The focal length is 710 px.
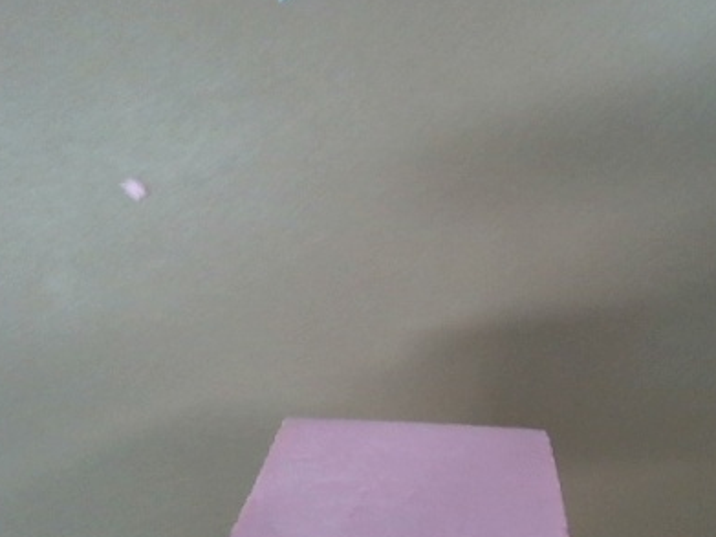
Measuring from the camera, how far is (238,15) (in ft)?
0.866

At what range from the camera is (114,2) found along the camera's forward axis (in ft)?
0.873

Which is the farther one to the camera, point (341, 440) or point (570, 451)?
point (570, 451)

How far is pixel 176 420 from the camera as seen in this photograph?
29.0 cm

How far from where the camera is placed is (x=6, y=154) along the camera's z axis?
277mm

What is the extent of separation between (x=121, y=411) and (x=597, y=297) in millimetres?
194

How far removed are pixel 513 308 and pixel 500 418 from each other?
0.151 ft

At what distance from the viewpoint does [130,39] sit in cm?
26.8

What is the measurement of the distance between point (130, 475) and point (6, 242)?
10.1cm

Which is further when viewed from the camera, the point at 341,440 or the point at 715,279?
the point at 715,279

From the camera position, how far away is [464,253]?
272 millimetres

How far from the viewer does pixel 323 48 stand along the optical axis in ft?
0.865

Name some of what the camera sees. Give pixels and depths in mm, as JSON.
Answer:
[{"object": "pink block", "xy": [400, 512], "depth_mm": 133}]

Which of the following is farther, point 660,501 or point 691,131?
point 660,501

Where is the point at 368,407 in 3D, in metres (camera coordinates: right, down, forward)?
(0.005, 0.056, 0.284)

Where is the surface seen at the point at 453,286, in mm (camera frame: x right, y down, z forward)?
(37, 7, 274)

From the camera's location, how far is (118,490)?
0.296m

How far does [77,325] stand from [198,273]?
5.1 cm
